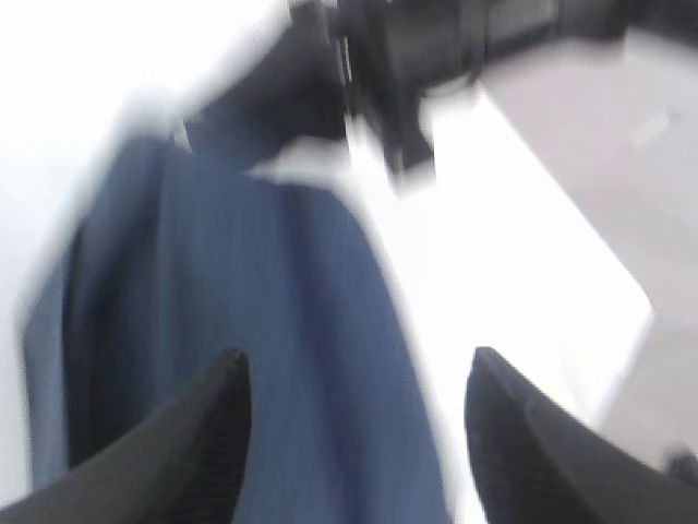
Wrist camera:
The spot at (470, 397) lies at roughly 11.3 centimeters from the camera.
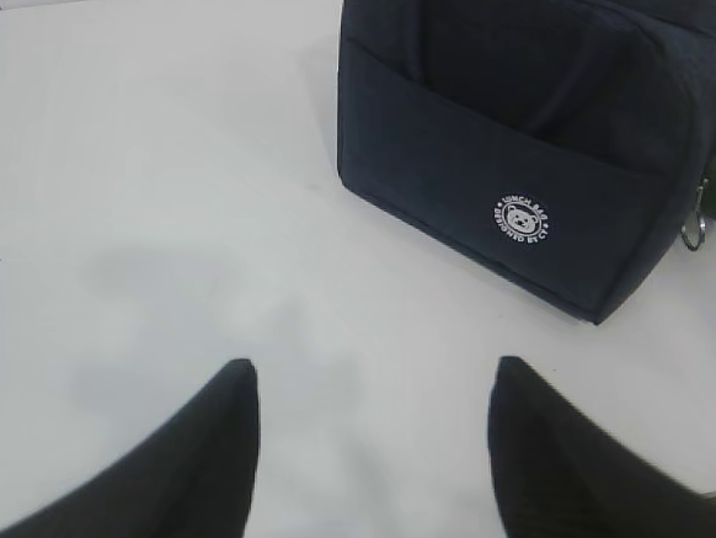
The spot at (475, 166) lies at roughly 35.2 centimeters from the camera.
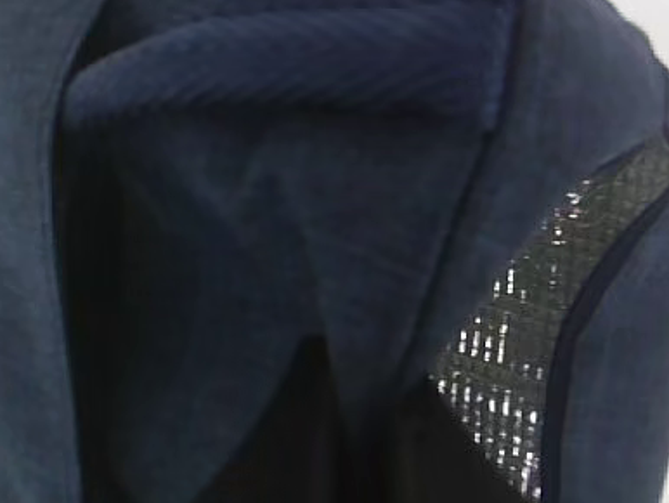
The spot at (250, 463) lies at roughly 8.7 centimeters from the camera.
